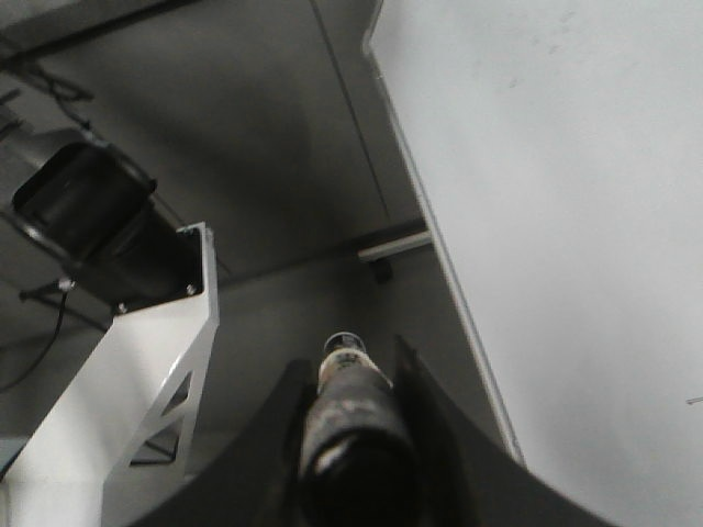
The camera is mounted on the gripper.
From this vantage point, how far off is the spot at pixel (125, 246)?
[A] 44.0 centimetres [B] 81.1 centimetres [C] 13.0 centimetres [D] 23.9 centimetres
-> A
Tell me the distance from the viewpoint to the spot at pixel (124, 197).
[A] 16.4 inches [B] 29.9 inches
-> A
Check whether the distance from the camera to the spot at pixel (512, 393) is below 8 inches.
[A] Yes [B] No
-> B
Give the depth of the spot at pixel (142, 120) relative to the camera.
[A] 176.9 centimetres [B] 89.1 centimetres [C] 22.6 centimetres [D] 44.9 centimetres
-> B
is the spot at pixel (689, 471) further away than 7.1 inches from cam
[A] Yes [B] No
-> A
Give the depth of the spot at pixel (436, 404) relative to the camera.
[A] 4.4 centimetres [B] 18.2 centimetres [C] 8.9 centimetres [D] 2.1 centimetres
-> C
